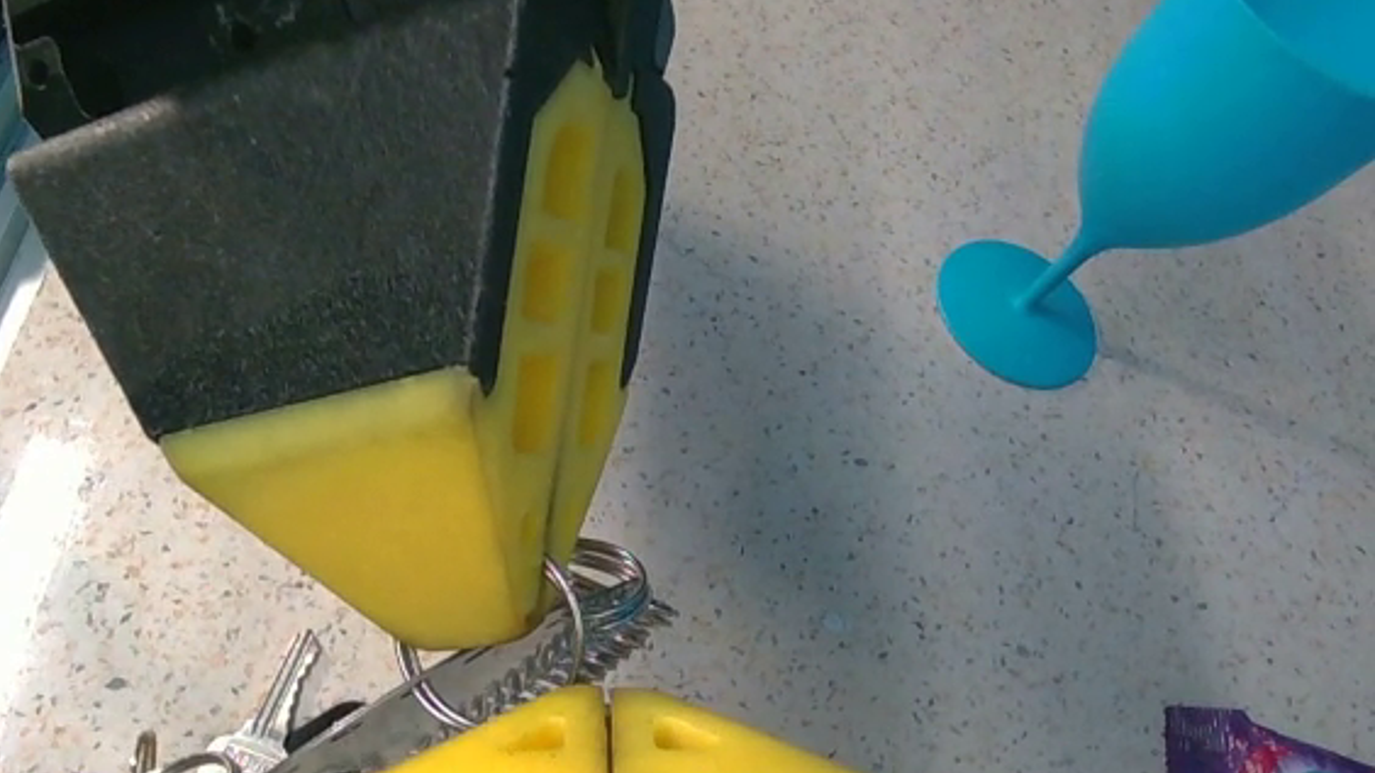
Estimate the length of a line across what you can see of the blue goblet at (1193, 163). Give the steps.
Real size ≈ 6.6 cm
Opposite edges: (1100, 88), (1266, 223)
Size in the image = sqrt((1266 - 1100)^2 + (223 - 88)^2) = 214 px
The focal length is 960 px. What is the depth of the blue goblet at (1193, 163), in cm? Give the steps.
Distance from the camera = focal length * real size / size in the image = 960 * 6.6 / 214 = 29.6 cm
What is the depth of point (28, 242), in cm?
32.7
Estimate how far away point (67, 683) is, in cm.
26.4
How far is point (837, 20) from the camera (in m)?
0.483
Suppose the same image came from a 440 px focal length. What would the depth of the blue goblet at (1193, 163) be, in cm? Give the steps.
Distance from the camera = focal length * real size / size in the image = 440 * 6.6 / 214 = 13.6 cm
